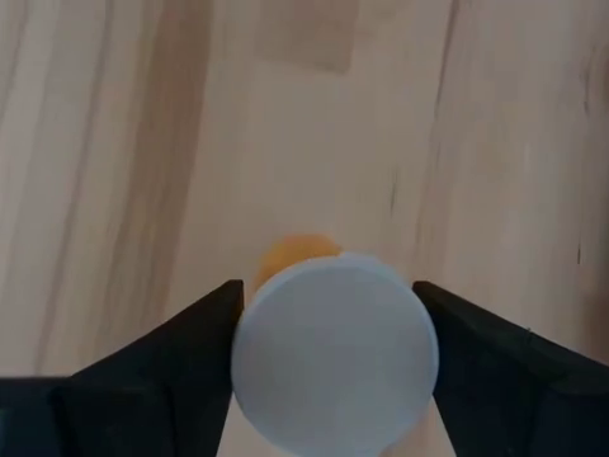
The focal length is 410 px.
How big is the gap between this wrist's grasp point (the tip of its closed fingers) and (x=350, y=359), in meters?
0.023

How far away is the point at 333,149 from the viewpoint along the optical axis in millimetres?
200

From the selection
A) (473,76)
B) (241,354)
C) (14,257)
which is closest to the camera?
(241,354)

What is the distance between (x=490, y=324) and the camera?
8.0 centimetres

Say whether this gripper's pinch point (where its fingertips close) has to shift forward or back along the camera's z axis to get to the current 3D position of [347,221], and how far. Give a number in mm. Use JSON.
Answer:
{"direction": "forward", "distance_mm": 89}

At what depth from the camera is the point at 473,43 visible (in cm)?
20.9

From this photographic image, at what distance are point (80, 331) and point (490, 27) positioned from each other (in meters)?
0.249

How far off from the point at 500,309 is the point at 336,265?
15.0 centimetres

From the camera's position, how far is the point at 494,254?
0.205 meters

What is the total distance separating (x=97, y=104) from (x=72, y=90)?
13 mm

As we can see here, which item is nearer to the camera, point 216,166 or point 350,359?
point 350,359

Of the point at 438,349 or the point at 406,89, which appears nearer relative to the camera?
the point at 438,349

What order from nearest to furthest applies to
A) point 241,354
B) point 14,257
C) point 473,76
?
point 241,354
point 14,257
point 473,76

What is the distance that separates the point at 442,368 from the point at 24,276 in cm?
18.3

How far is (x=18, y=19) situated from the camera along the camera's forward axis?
18.7 centimetres

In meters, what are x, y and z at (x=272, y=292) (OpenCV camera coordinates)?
(-0.007, 0.014, 0.087)

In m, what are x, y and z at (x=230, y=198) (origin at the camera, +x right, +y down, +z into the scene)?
(-0.035, -0.014, 0.194)

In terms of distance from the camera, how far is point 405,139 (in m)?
0.203

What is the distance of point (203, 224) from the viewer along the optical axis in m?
0.192

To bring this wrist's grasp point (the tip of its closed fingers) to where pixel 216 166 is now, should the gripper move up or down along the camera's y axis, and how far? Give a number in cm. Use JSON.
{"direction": "up", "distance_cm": 4.9}

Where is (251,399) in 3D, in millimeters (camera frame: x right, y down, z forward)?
(-11, 36, 87)

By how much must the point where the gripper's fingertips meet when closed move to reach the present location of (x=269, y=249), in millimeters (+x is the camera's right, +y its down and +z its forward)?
(-25, -10, 85)

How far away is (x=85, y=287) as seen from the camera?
185 mm

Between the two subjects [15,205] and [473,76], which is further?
[473,76]

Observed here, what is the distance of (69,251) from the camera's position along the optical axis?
0.608 ft

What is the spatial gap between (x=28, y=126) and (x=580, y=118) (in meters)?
0.271

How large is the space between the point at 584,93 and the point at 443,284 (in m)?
0.124
